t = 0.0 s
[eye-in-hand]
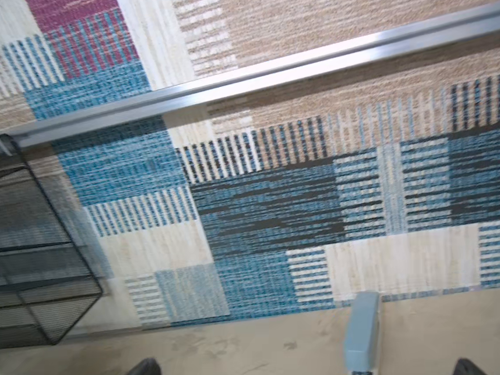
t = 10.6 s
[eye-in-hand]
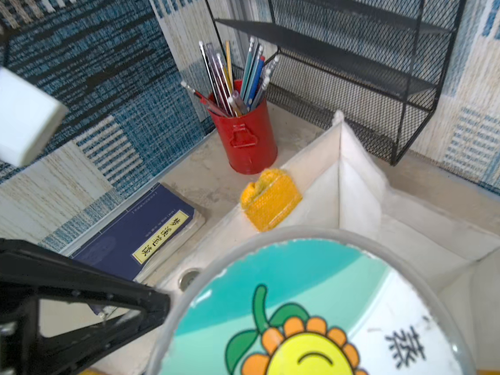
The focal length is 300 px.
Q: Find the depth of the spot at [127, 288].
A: 17.2 cm
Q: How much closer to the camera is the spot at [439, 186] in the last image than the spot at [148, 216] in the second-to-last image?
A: 15.5 cm
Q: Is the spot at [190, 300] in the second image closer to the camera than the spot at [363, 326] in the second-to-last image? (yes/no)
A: Yes
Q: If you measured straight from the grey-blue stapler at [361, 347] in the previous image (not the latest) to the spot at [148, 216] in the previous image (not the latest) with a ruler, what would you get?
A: 42.6 cm
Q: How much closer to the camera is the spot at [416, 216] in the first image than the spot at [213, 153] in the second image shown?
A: 15.7 cm
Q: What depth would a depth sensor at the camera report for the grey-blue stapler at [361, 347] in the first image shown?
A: 32.6 cm
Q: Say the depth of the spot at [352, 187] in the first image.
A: 46.3 cm
